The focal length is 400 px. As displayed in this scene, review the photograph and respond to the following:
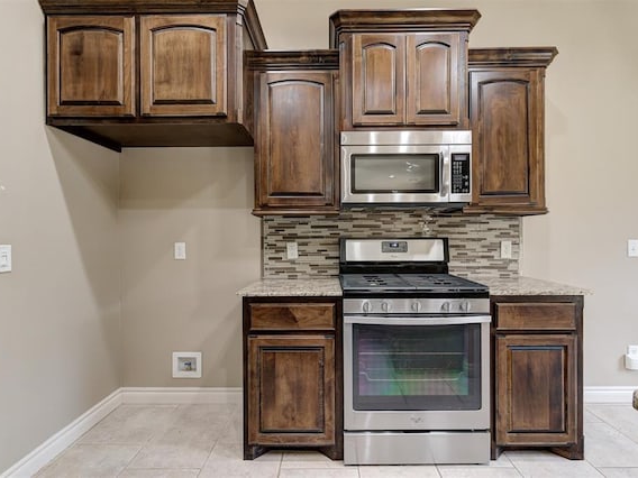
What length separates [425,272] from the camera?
2.63m

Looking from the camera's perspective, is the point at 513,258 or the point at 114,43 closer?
the point at 114,43

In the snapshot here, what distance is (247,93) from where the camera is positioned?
229cm

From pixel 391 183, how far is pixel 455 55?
31.3 inches

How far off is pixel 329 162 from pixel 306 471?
1.65 m

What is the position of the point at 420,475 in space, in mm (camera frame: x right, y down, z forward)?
(489, 1136, 1913)

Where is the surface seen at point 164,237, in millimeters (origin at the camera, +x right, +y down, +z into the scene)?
(-1057, -12, 2757)

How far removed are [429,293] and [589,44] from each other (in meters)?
2.17

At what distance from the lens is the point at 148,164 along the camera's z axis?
275 cm

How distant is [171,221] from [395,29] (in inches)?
73.2

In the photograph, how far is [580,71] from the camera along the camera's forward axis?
8.85 ft

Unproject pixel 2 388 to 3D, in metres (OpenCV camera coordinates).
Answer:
(-1.38, 0.66, 1.77)

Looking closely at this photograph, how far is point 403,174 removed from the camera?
2289 millimetres

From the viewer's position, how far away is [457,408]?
2.00m

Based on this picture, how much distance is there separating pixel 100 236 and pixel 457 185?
2202 mm

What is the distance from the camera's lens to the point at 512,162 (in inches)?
92.5

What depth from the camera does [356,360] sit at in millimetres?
2013

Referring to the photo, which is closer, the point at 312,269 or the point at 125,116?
the point at 125,116

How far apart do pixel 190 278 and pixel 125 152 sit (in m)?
0.97

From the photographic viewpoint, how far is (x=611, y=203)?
2.69 meters

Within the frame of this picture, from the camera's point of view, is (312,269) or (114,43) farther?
(312,269)
